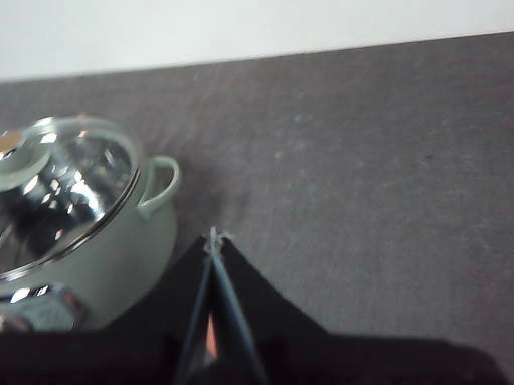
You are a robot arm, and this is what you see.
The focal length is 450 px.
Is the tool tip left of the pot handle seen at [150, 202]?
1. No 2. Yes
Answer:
1
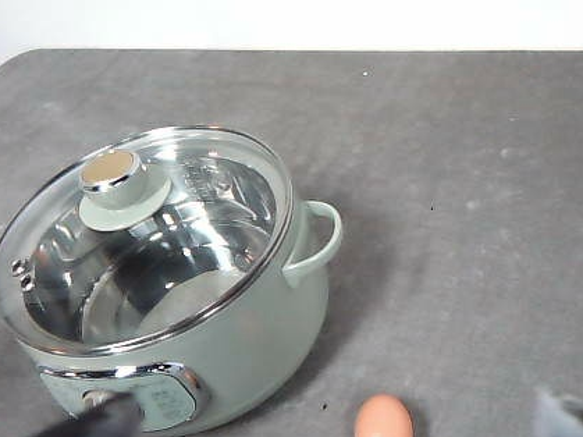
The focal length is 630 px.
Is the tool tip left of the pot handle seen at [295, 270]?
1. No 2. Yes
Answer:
1
